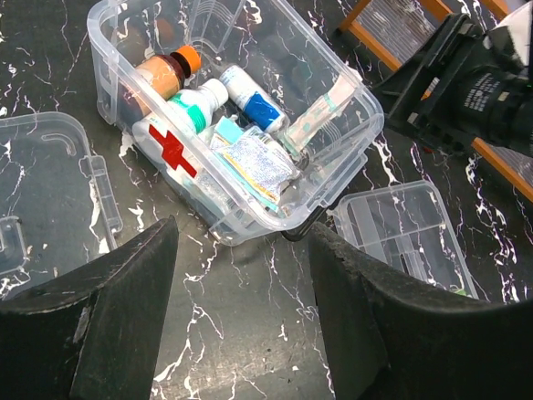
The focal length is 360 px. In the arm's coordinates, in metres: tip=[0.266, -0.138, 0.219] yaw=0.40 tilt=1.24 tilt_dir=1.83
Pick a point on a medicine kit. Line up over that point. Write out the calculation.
Medicine kit: pixel (261, 158)
Going straight down, the gripper lands at: (163, 272)
Error right in the picture ≈ 0.081 m
Error up in the picture ≈ 0.109 m
Picture right, in the arm's axes = (cos(yaw), sin(yaw)) = (cos(0.40), sin(0.40)) = (0.921, 0.389)
Picture up, in the arm's axes = (-sin(yaw), cos(yaw)) = (-0.389, 0.921)
Move = error right · picture right + error up · picture up = 0.081 · (0.921, 0.389) + 0.109 · (-0.389, 0.921) = (0.032, 0.132) m
Goal = tip + move = (0.266, -0.138) + (0.032, 0.132) = (0.298, -0.006) m
Distance to move = √(0.032² + 0.132²) = 0.136 m
Lined up already (within 0.02 m)? 0.136 ≥ 0.02, so no
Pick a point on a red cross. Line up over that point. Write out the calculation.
Red cross: pixel (173, 148)
Going straight down, the gripper lands at: (163, 272)
Error right in the picture ≈ -0.011 m, after correcting for the viewing angle (in raw pixels, the point is right of the landing spot)
Error up in the picture ≈ 0.090 m
Picture right, in the arm's axes = (cos(yaw), sin(yaw)) = (cos(0.40), sin(0.40)) = (0.921, 0.389)
Picture up, in the arm's axes = (-sin(yaw), cos(yaw)) = (-0.389, 0.921)
Move = error right · picture right + error up · picture up = -0.011 · (0.921, 0.389) + 0.090 · (-0.389, 0.921) = (-0.045, 0.079) m
Goal = tip + move = (0.266, -0.138) + (-0.045, 0.079) = (0.221, -0.059) m
Distance to move = √((-0.045)² + 0.079²) = 0.091 m
Lined up already (within 0.02 m)? 0.091 ≥ 0.02, so no
